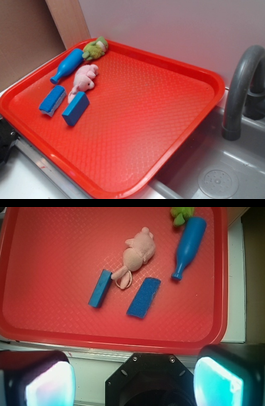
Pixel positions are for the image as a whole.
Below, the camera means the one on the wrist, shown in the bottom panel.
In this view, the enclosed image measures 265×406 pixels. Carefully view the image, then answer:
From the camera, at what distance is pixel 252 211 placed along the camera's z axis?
10.44 inches

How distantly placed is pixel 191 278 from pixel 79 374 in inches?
10.00

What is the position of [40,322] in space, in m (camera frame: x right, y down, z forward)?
(-0.162, 0.028, 0.287)

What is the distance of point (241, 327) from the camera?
283 mm

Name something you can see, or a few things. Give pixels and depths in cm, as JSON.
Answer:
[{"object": "blue bottle", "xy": [189, 247], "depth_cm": 26.4}]

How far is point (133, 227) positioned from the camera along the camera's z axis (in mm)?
294

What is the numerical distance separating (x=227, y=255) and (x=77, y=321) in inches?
11.05

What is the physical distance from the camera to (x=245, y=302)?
11.22 inches

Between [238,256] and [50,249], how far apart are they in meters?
0.35

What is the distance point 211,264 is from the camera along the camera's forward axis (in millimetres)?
287

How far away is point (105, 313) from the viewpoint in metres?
0.28

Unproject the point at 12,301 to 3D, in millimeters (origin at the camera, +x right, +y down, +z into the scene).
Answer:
(-220, -8, 290)

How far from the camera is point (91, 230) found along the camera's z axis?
296 millimetres

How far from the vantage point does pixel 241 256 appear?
29.2 cm

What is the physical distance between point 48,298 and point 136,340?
0.565 feet
